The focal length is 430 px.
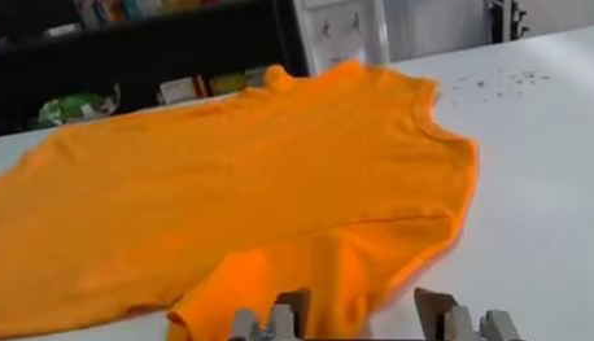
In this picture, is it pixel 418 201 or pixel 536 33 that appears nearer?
pixel 418 201

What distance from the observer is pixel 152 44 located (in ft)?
6.401

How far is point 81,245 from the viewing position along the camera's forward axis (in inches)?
14.50

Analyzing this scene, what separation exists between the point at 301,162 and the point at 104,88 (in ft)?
6.282

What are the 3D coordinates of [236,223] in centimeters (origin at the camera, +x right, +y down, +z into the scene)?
(-4.7, 4.2, 34.1)

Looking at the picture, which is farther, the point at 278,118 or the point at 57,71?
the point at 57,71

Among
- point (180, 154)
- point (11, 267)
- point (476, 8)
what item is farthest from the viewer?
point (476, 8)

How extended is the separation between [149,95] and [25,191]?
64.18 inches

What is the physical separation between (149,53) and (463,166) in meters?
1.882

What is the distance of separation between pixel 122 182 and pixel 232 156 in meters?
0.118

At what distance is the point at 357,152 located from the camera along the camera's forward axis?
1.301 feet

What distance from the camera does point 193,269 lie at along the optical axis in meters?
0.300

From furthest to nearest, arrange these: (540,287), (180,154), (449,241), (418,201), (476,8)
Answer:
(476,8) > (180,154) > (418,201) > (449,241) > (540,287)

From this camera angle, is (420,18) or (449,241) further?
(420,18)

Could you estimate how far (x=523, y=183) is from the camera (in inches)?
11.56

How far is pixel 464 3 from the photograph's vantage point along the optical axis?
1750mm

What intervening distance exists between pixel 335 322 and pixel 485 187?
152 mm

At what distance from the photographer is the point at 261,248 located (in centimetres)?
27.7

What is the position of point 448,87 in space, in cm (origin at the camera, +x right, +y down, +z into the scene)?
(17.7, -9.7, 48.7)

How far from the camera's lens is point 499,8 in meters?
1.596

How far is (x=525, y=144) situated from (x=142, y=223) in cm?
33.3

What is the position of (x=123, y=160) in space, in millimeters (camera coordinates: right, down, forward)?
(-201, -11, 523)

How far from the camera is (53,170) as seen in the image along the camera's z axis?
0.551m
